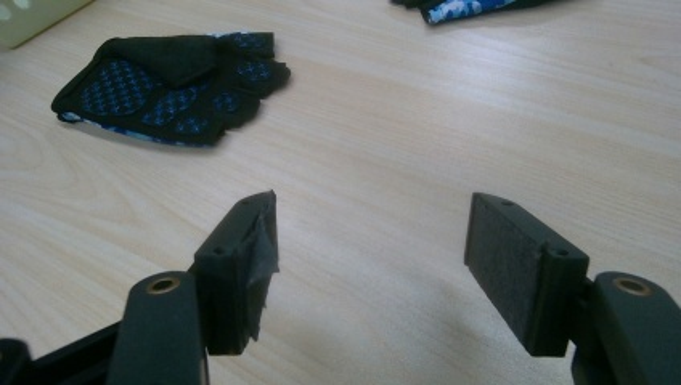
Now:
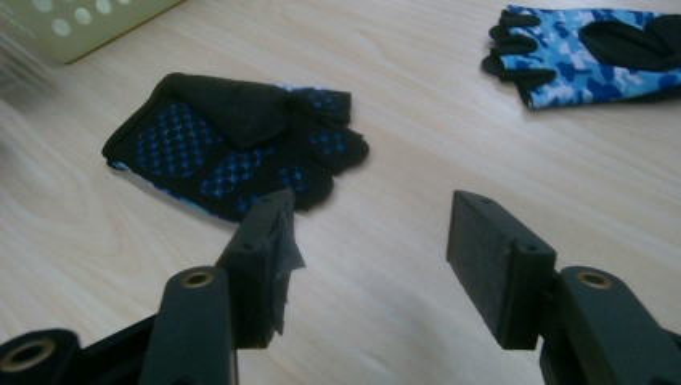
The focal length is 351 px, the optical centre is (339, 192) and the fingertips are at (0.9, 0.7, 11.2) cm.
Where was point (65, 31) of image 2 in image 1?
[6, 16]
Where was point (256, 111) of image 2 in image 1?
[187, 56]
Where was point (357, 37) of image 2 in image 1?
out of view
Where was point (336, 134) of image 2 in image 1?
[261, 64]
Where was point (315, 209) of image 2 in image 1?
[247, 125]
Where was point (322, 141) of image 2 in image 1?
[248, 71]
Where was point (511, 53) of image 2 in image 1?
out of view
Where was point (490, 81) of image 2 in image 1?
[397, 9]
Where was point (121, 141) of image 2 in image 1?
[68, 96]
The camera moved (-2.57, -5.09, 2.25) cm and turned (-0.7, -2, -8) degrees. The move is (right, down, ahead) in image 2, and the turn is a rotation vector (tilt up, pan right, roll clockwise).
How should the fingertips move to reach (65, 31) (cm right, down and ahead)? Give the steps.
Same point in image 1: (6, 16)
Lens distortion: small
With the camera's turn undone = (6, 16) rotated by (0.7, 2, 8) degrees = (53, -27)
Shift in y = -27 - 31 = -58 px
Pixels from centre = -27 - 192 = -219 px
Depth = (focal length * move down - pixels from centre * move ahead) / shift = (351 * (-5.09) - (-219) * 2.25) / (-58) = (-1786.59 - (-492.75)) / (-58) = -1293.84 / (-58) = 22.3 cm
Right of the camera: about -17.7 cm
Down from the camera: about -10.4 cm
From the fingertips = (right, down, depth) - fingertips = (-17.7, -10.4, 22.3) - (0.9, 0.7, 11.2) = (-18.6, -11.1, 11.1) cm
Would closing now pinch that exact spot? no
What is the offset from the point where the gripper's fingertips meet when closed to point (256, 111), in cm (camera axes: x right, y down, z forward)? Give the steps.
Same point in image 1: (187, 56)
Lens distortion: small
With the camera's turn undone = (187, 56) rotated by (0.7, 2, 8) degrees = (221, 34)
Shift in y = 34 - 111 = -77 px
Pixels from centre = 34 - 192 = -158 px
Depth = (focal length * move down - pixels from centre * move ahead) / shift = (351 * (-5.09) - (-158) * 2.25) / (-77) = (-1786.59 - (-355.5)) / (-77) = -1431.09 / (-77) = 18.6 cm
Right of the camera = (x - centre x) * depth / focal length = (256 - 339) * 18.6 / 351 = -4.4 cm
Down from the camera = (y - centre y) * depth / focal length = (111 - 192) * 18.6 / 351 = -4.3 cm
From the fingertips = (right, down, depth) - fingertips = (-4.4, -4.3, 18.6) - (0.9, 0.7, 11.2) = (-5.3, -5.0, 7.4) cm
Would closing now pinch that exact spot? no
